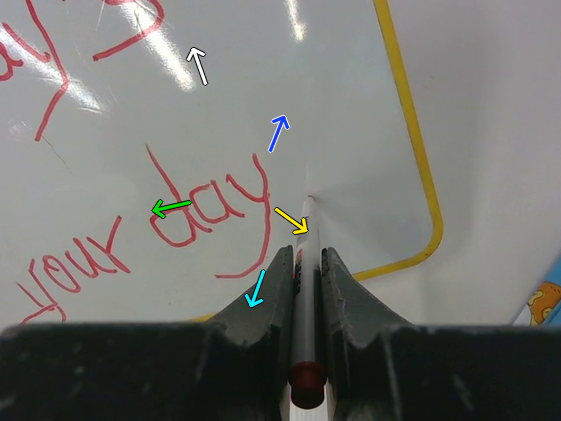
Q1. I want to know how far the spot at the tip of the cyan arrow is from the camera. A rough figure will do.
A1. 9 cm

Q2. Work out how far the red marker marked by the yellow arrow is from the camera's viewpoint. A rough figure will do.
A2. 17 cm

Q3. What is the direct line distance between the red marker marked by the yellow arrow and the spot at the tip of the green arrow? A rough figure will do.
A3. 11 cm

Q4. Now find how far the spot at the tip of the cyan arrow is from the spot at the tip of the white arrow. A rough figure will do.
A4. 14 cm

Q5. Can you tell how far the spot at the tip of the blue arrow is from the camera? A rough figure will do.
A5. 19 cm

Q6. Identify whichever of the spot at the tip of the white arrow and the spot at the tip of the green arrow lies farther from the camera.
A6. the spot at the tip of the green arrow

